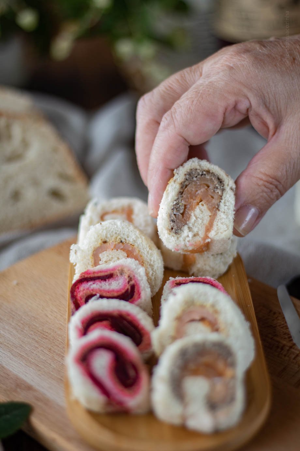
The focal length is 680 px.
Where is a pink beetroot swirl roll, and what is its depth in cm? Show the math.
Position in the image: (108, 374)
Endpoints: (77, 340), (144, 412)
Apparent size = √((144 − 77)² + (412 − 340)²) = 98 px
Physical size ≈ 4.2 cm
Distance = focal length × physical size / apparent size = 680 × 4.2 / 98 = 29.1 cm
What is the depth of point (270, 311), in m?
0.384
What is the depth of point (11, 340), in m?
0.364
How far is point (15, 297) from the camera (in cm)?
40.1
